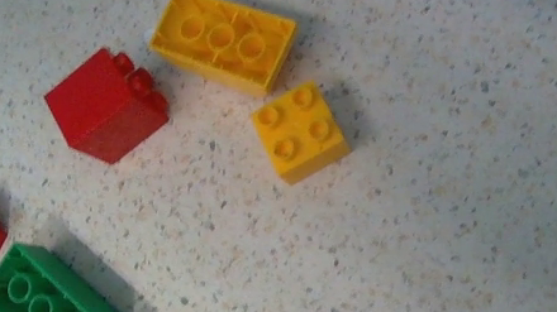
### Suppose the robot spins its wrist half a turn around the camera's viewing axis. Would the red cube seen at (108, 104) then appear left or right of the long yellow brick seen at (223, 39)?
Right

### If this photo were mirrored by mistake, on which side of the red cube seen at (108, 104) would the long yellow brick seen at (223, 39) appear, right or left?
Left

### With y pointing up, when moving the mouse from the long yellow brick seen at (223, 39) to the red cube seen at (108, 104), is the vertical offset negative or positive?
Negative

